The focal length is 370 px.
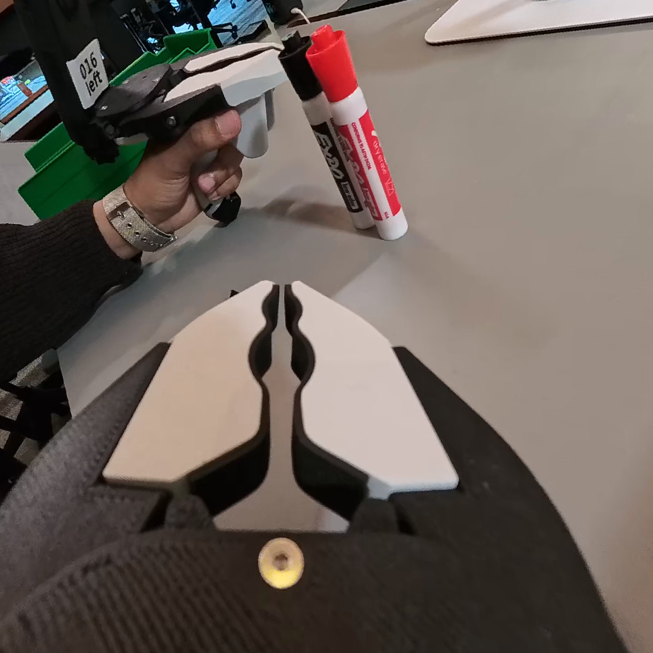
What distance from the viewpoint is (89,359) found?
306mm

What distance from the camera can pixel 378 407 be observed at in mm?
82

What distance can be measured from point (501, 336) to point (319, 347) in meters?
0.116

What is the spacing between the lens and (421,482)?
70 millimetres

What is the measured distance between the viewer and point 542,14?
1.009 feet

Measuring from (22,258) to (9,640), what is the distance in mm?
347

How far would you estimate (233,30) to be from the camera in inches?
160.42

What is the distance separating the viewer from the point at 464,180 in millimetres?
246

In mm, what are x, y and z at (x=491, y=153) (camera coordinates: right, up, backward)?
(104, 114, -249)

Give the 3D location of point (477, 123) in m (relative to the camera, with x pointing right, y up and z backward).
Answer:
(0.105, 0.147, -0.272)

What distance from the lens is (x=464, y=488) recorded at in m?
0.070

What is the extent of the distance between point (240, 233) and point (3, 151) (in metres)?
0.615

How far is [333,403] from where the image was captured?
0.269 ft

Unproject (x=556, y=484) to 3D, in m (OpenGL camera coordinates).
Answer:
(0.079, -0.054, -0.145)

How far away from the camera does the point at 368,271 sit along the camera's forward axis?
9.24 inches

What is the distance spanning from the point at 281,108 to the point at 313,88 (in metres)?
0.304
